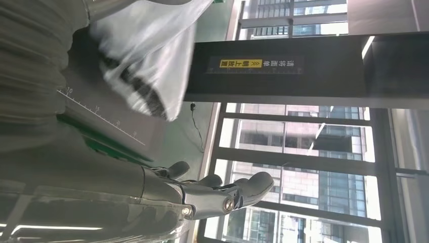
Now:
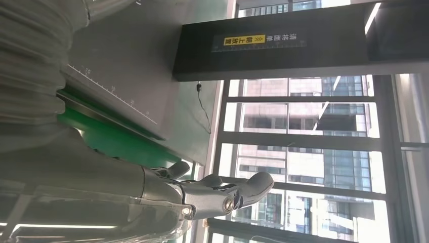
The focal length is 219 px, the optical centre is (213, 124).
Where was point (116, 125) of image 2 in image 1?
[100, 145]
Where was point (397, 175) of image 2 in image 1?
[393, 201]
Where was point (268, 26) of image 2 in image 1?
[266, 51]
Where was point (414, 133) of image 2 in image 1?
[409, 160]
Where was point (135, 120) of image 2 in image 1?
[120, 141]
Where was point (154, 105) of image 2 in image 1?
[142, 125]
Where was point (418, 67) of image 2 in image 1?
[416, 103]
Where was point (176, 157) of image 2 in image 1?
hidden
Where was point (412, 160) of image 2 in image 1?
[407, 187]
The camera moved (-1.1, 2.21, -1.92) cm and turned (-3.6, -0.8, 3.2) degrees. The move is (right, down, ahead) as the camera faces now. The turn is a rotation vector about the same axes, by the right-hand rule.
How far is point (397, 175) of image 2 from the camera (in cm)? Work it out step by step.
Same point in image 1: (393, 201)
Lens distortion: small
Without the rotation = (393, 201) rotated by (3.6, 0.8, -3.2) degrees = (398, 177)
Shift in y = 177 - 175 = 2 px, too small to triangulate
Depth by eye ~ 241.1 cm
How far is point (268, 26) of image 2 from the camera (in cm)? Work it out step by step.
Same point in image 1: (266, 51)
Lens distortion: small
Without the rotation = (266, 51) rotated by (3.6, 0.8, -3.2) degrees = (266, 32)
Shift in y = 32 - 26 = 6 px, too small to triangulate
Depth by eye ~ 47.0 cm
